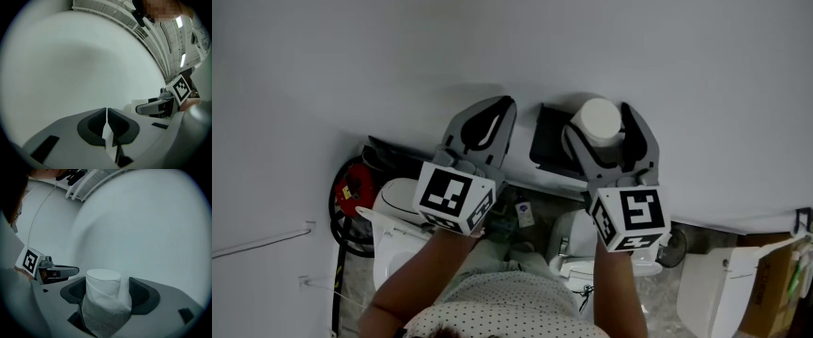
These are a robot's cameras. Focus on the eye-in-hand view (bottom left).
Distance of the surface at (151,262) from the lens? Report lengths in inches.
2.8
How far is the surface at (99,255) from the surface at (83,237)? Report lengths in inches.
7.4
Looking at this photo, is the surface at (130,217) farther from the camera than the surface at (83,237)? (yes/no)
No
